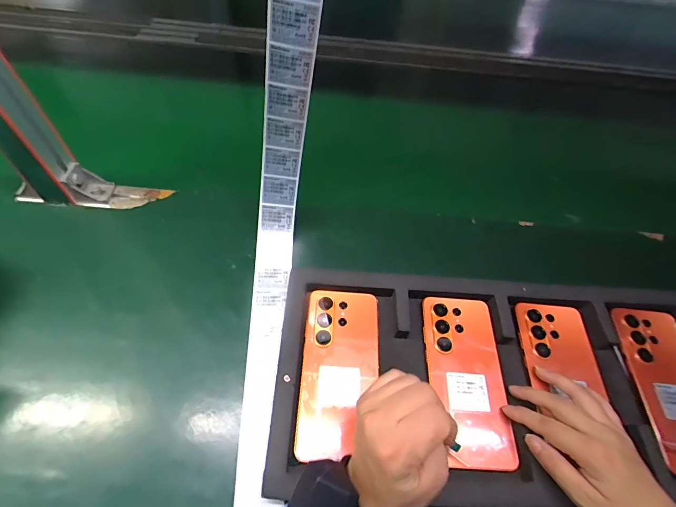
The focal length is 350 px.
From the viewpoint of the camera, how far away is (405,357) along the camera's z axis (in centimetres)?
38.0

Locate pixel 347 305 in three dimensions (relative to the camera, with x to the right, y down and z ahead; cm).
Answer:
(1.1, 5.9, 39.8)

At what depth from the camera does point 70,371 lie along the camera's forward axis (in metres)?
0.357

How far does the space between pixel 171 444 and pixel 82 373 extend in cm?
11.9

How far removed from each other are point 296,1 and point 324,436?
0.375 meters

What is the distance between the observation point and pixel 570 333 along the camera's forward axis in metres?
0.403

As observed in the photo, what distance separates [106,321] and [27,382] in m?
0.084

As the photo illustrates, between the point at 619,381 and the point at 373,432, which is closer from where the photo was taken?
the point at 373,432

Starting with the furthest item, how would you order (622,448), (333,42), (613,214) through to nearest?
(333,42)
(613,214)
(622,448)

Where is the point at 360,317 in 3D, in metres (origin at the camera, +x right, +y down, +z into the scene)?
(0.025, 0.071, 0.392)

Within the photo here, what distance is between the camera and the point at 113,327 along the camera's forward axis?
0.385 metres

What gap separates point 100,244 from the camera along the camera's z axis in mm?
444

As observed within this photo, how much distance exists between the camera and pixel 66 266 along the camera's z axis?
422mm

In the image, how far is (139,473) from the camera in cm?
31.7

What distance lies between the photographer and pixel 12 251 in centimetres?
42.2

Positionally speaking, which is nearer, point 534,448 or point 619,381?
point 534,448

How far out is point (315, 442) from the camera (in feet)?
1.053

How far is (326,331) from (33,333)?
0.314 meters

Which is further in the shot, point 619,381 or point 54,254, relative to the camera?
point 54,254

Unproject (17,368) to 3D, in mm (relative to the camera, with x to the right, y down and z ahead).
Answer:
(-325, 116, 358)

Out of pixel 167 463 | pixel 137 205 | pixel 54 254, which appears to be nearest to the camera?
pixel 167 463

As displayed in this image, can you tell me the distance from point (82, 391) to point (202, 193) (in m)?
0.275

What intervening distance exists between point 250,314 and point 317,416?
13.6 cm
